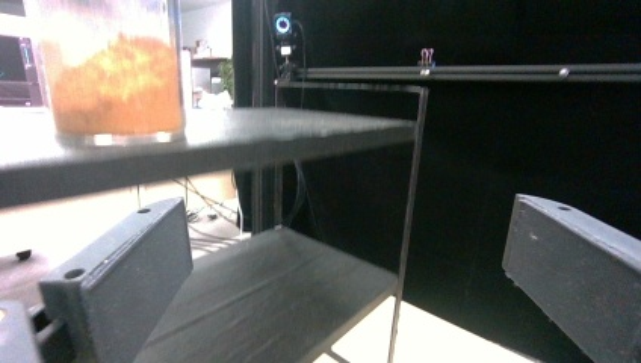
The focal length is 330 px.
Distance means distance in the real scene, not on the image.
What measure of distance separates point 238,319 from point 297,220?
49.30 inches

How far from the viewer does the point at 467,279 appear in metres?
1.091

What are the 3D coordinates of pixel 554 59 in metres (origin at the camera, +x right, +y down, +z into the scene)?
(0.636, -0.327, 0.877)

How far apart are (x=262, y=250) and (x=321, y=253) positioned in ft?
0.244

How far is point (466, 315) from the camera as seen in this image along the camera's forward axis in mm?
1114

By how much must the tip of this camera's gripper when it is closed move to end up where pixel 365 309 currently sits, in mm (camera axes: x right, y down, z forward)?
(34, 117, 202)

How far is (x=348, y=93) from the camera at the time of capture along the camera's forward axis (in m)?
1.283

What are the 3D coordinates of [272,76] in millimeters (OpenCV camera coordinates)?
(-195, -447, 1398)

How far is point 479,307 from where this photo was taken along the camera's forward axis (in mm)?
1078

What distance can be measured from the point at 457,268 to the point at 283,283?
3.068ft

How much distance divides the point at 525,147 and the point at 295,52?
91.9 cm

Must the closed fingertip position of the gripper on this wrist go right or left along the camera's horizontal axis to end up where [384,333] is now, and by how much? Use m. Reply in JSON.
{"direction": "right", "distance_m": 0.094}

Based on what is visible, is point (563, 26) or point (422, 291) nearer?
point (563, 26)

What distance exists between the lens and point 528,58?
91.0 cm

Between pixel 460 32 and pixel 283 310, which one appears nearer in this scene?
pixel 283 310

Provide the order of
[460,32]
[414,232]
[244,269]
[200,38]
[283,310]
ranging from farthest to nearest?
[200,38] → [414,232] → [460,32] → [244,269] → [283,310]

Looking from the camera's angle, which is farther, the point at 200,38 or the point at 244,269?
the point at 200,38

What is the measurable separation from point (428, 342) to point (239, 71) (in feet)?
4.080

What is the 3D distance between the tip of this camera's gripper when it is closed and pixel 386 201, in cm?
115.5

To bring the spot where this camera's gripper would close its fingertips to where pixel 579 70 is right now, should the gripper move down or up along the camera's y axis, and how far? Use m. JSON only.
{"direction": "up", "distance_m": 0.291}

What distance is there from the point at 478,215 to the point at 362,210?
1.412 ft

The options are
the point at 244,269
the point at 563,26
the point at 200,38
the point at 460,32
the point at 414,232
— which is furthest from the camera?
the point at 200,38

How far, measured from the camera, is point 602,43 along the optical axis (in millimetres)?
814

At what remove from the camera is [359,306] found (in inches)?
12.49

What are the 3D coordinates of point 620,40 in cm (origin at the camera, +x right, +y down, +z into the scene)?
(73.6, -34.4, 79.5)

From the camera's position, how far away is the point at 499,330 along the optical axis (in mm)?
1048

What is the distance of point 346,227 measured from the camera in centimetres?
136.7
